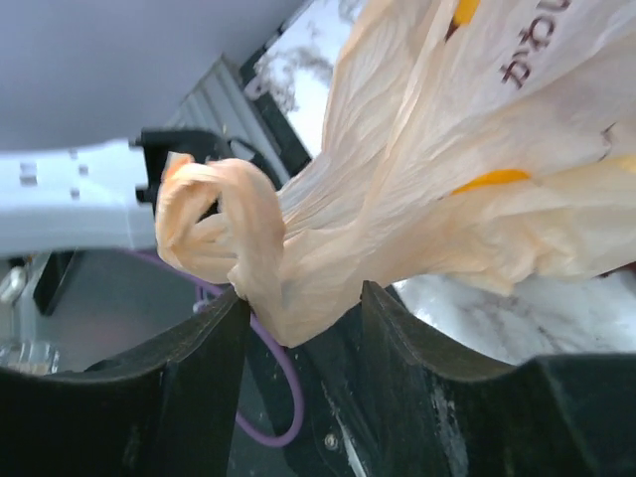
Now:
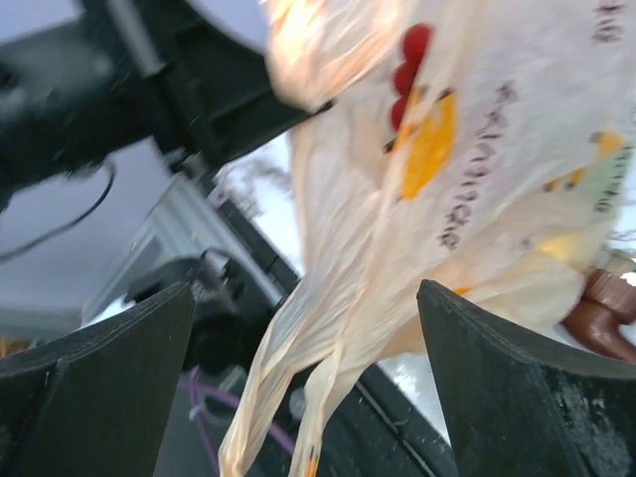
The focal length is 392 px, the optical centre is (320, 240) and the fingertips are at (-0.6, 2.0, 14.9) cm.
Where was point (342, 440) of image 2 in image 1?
[340, 359]
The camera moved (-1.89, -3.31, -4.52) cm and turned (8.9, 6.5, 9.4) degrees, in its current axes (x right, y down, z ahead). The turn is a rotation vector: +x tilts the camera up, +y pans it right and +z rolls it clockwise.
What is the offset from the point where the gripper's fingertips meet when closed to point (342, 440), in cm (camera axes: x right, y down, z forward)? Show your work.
Same point in image 1: (340, 359)
Lens distortion: small
Without the rotation = (340, 359) rotated by (-8.9, -6.5, -9.4) degrees = (321, 427)
Parallax in x = 321 - 342 = -21 px
Pixels from centre = 321 - 320 = 1 px
Depth = (focal length · move right - pixels from centre · move ahead) / parallax = (392 · (-1.89) - 1 · (-4.52)) / (-21) = (-740.88 - (-4.52)) / (-21) = -736.36 / (-21) = 35.1 cm
Right of the camera ≈ 2.0 cm
Down from the camera ≈ 18.2 cm
From the fingertips = (right, down, depth) - fingertips = (2.0, 18.2, 35.1) - (-0.6, 2.0, 14.9) = (2.6, 16.2, 20.2) cm
Between the fingers? no
